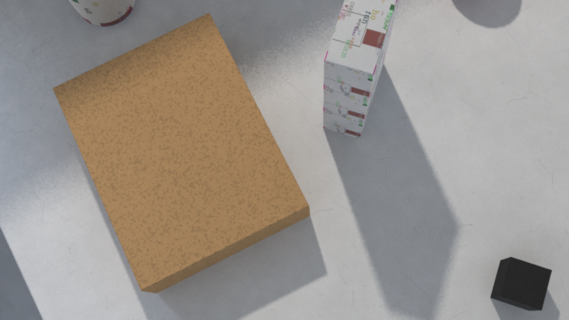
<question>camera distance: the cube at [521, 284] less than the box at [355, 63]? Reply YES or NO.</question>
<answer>NO</answer>
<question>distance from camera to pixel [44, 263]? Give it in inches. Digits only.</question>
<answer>26.4</answer>
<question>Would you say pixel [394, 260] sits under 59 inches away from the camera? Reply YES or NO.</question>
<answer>YES</answer>
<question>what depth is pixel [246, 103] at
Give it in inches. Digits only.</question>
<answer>25.0</answer>
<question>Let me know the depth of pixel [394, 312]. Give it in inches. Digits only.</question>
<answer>25.3</answer>
